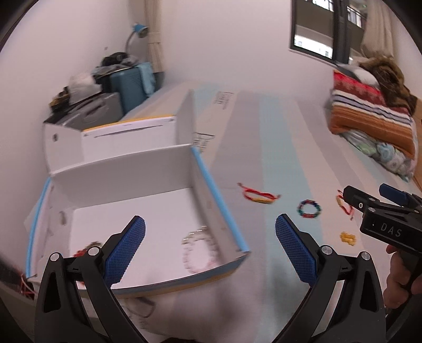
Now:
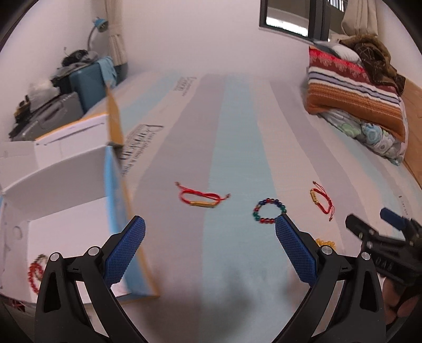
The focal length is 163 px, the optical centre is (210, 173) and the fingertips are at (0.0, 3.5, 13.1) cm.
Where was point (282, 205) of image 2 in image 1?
[317, 205]
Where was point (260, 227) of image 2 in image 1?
[304, 220]
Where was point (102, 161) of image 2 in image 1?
[191, 157]
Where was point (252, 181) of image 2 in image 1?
[294, 186]
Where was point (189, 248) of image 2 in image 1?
[255, 234]
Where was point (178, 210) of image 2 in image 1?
[244, 205]
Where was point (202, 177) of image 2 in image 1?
[258, 180]
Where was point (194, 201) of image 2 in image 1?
[256, 198]
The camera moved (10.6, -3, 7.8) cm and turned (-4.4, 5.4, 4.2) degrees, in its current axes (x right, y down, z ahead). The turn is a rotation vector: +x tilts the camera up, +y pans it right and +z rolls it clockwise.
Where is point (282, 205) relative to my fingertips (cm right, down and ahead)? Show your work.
In image 1: (317, 205)
Lens distortion: too large to triangulate
Estimated depth ≈ 30.7 cm
Right of the camera ≈ 14.9 cm
Down from the camera ≈ 6.6 cm
From the fingertips = (right, down, depth) - fingertips = (14.9, 6.6, 30.7) - (0.0, 3.5, 13.1) = (14.9, 3.1, 17.6) cm
Between the fingers? no
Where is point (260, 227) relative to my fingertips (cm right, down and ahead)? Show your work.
In image 1: (304, 220)
Lens distortion: too large to triangulate
Estimated depth ≈ 27.8 cm
Right of the camera ≈ 9.4 cm
Down from the camera ≈ 9.9 cm
From the fingertips = (right, down, depth) - fingertips = (9.4, 9.9, 27.8) - (0.0, 3.5, 13.1) = (9.4, 6.4, 14.7) cm
Between the fingers? no
